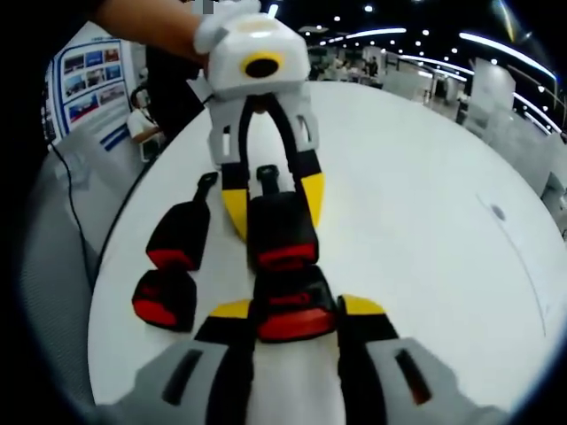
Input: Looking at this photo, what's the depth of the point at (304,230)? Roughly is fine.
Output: About 0.13 metres
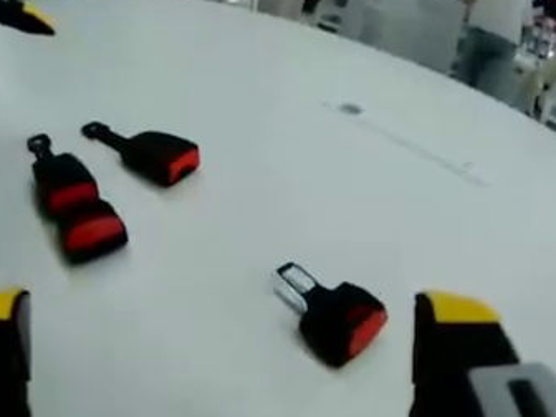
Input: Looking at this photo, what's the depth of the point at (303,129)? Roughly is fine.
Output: About 0.47 metres
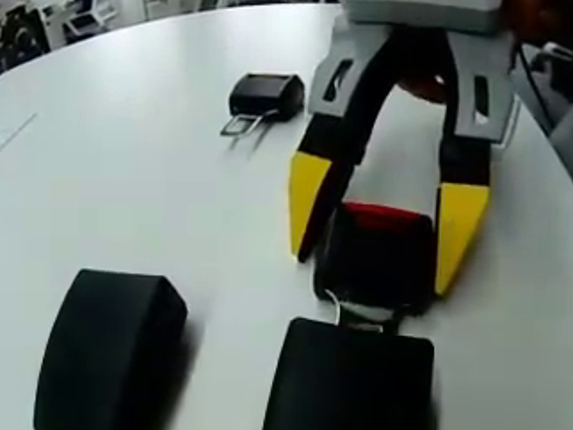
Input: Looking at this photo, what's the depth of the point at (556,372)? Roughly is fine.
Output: About 0.12 metres
